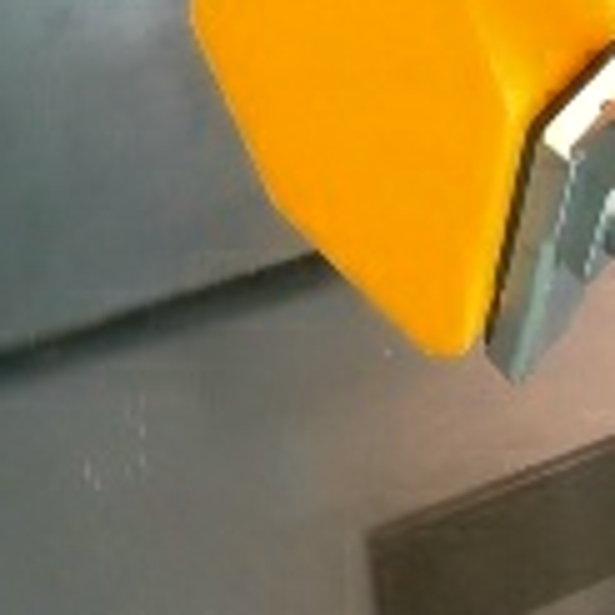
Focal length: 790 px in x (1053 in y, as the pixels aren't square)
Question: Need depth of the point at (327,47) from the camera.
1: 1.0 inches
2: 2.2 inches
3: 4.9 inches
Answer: 3: 4.9 inches

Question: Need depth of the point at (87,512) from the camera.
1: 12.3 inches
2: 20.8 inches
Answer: 1: 12.3 inches

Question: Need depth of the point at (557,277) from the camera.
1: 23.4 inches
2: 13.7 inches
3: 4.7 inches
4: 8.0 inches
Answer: 3: 4.7 inches

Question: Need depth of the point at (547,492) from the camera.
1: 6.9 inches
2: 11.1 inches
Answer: 2: 11.1 inches

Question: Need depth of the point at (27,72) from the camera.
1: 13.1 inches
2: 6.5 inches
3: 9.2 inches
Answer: 1: 13.1 inches

